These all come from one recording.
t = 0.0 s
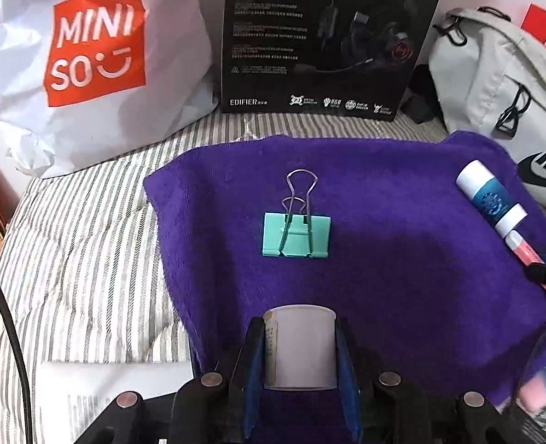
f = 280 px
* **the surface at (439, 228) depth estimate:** 20.4cm
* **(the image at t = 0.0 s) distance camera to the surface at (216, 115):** 29.2cm
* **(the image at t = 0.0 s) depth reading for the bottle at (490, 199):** 20.0cm
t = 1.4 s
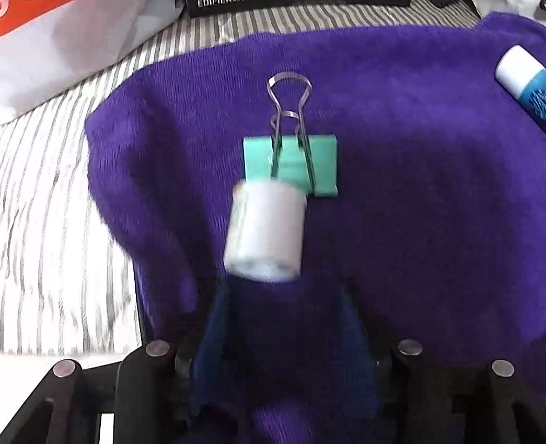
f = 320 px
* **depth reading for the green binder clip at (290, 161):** 13.7cm
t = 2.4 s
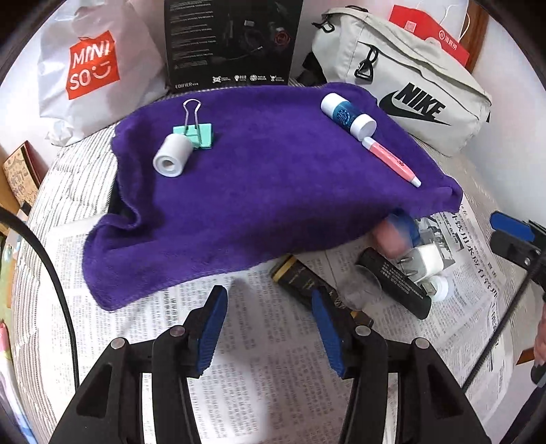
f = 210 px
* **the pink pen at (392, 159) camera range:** 20.5cm
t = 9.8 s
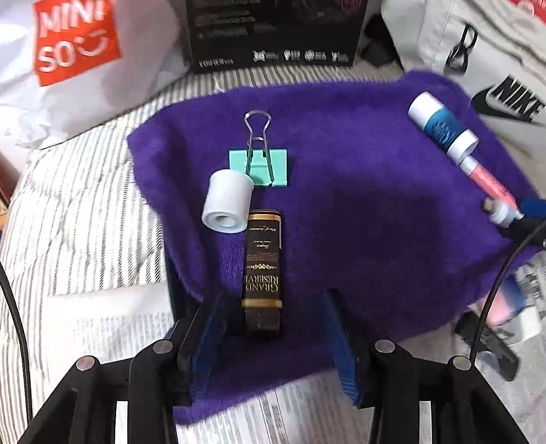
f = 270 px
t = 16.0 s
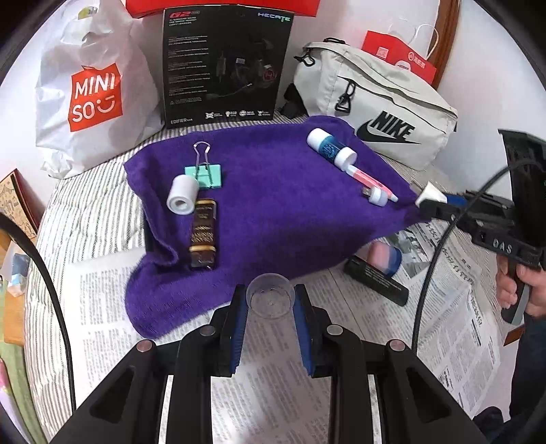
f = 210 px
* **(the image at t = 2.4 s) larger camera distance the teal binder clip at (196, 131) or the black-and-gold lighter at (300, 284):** the teal binder clip
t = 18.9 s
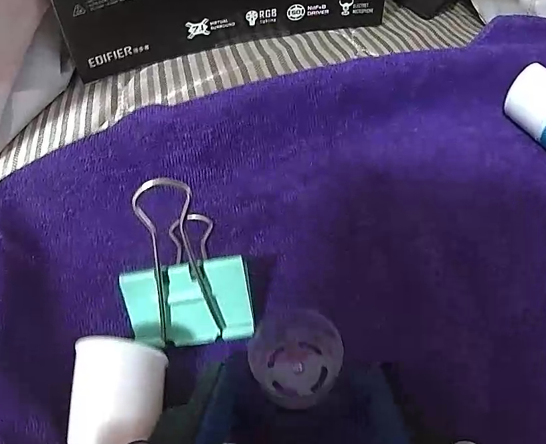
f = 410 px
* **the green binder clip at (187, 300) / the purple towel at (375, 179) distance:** 9.2cm
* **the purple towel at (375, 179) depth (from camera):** 16.8cm
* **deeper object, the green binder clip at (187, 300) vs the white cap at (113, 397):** the green binder clip
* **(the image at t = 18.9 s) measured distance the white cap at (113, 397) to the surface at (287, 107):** 12.4cm
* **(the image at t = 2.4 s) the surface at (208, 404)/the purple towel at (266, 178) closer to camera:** the surface at (208, 404)
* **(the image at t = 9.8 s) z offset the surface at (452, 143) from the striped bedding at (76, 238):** 3.3cm
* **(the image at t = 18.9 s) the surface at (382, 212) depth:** 15.8cm
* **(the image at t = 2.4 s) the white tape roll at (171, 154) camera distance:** 15.5cm
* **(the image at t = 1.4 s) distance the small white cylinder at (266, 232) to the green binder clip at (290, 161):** 4.0cm
